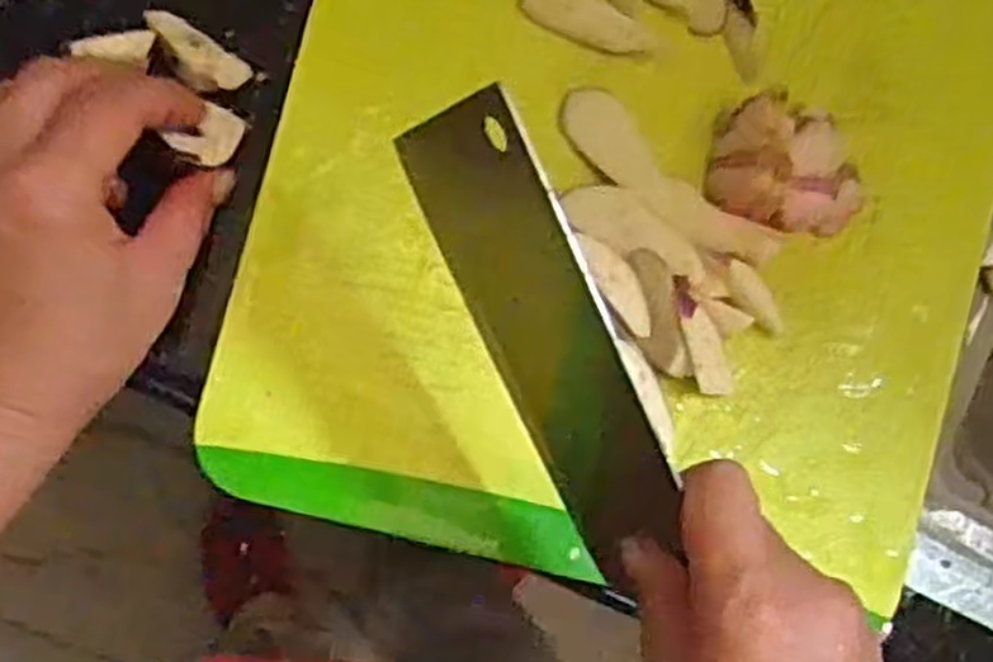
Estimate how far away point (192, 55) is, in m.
0.337
